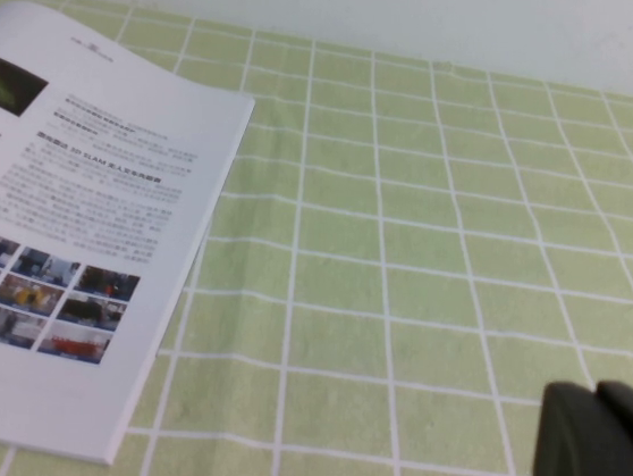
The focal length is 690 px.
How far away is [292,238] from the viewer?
37.4 cm

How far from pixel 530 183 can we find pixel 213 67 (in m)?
0.239

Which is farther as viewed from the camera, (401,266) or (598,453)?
(401,266)

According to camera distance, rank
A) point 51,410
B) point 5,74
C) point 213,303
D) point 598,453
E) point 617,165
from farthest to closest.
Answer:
point 617,165 > point 5,74 > point 213,303 > point 51,410 > point 598,453

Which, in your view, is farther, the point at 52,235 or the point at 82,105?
the point at 82,105

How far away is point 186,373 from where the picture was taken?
294mm

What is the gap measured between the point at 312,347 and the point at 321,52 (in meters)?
0.310

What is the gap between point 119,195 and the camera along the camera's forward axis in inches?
14.80

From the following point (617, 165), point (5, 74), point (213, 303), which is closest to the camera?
point (213, 303)

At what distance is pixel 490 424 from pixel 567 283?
12.0cm

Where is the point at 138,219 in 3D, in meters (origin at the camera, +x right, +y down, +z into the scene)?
(-0.094, -0.010, 0.364)

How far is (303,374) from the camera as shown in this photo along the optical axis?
0.303m

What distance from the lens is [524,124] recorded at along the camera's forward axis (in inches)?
20.53

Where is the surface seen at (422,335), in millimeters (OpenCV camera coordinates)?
(52, 48, 334)

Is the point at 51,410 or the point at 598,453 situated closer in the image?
the point at 598,453

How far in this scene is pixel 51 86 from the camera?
41.6 centimetres

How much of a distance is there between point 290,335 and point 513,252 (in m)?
0.152

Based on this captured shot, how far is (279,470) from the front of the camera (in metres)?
0.266

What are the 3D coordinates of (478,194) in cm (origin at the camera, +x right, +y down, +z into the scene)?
(10.3, -2.7, 43.8)

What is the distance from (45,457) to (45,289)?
0.087m

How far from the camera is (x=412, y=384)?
0.310 meters

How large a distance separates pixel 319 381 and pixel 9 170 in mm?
200

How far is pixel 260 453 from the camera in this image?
27.0 cm
